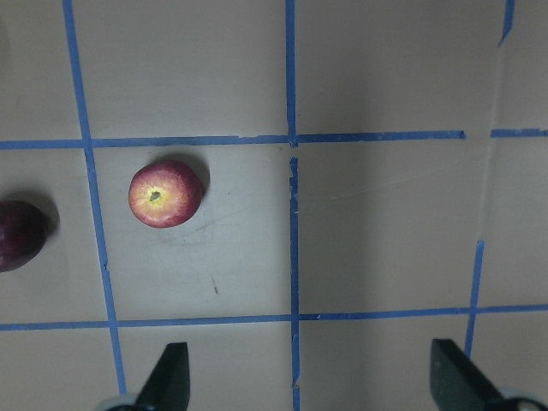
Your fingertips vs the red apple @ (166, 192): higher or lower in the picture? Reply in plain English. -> The fingertips are lower in the picture.
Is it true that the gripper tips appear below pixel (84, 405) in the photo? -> No.
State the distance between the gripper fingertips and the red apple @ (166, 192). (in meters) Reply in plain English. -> The gap between the jaw tips and the red apple @ (166, 192) is about 0.294 meters.
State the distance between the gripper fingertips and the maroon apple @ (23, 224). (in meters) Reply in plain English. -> The gap between the jaw tips and the maroon apple @ (23, 224) is about 0.401 meters.
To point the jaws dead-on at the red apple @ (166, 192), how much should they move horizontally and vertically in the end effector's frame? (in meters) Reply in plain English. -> Aligning the claw with the red apple @ (166, 192) in gripper coordinates takes 0.129 meters to the left and 0.044 meters up.
